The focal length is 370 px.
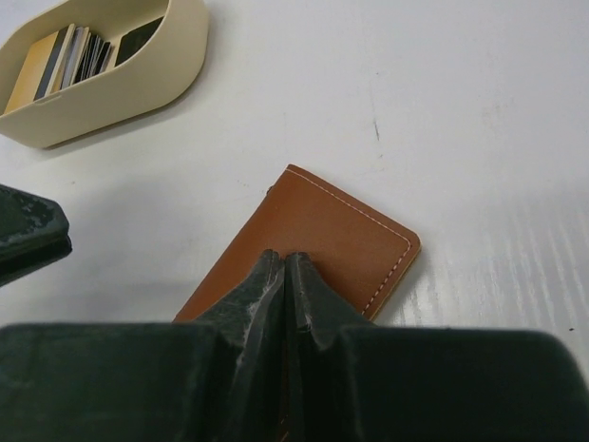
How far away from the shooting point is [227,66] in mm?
232

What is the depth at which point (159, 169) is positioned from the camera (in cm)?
21.5

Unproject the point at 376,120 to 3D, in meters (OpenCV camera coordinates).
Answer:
(0.040, -0.049, 0.180)

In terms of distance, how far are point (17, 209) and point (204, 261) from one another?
0.262 ft

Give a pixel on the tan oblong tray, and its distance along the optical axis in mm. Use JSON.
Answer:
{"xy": [105, 97], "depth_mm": 225}

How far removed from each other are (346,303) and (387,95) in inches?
5.02

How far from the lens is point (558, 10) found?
0.170 m

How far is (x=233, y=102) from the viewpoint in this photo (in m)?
0.218

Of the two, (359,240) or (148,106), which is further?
(148,106)

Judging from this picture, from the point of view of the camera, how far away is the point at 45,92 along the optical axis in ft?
0.830

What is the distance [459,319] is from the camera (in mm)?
134

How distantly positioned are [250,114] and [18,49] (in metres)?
0.223

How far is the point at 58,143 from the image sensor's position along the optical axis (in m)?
0.263

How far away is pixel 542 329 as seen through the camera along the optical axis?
125 mm

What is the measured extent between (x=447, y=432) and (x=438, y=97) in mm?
173

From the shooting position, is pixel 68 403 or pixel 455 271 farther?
pixel 455 271

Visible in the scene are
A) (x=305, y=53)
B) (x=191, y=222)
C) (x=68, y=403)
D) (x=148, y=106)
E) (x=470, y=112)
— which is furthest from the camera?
(x=148, y=106)

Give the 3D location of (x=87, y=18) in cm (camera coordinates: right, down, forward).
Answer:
(-15.8, -15.5, 28.0)
